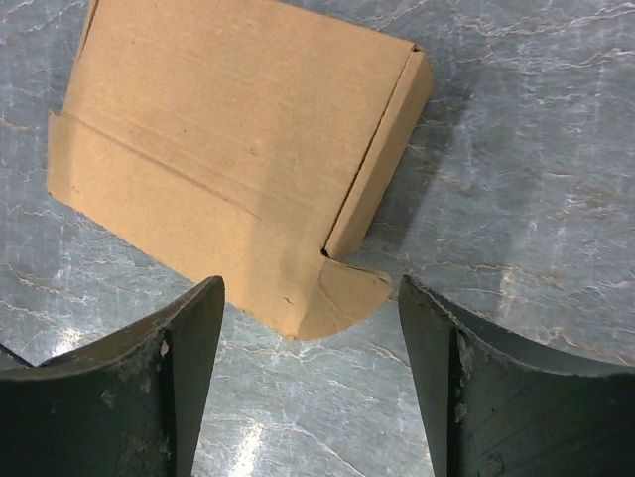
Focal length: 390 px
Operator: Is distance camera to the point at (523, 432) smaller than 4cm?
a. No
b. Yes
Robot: a. No
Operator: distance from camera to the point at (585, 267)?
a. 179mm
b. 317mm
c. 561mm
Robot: a. 179mm
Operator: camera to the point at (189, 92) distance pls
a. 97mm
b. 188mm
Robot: b. 188mm
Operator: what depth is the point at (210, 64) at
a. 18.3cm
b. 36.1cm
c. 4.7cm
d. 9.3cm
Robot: a. 18.3cm
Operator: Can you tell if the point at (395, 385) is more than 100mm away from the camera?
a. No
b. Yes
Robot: b. Yes
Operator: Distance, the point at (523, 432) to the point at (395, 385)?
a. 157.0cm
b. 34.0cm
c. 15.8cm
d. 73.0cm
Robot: c. 15.8cm
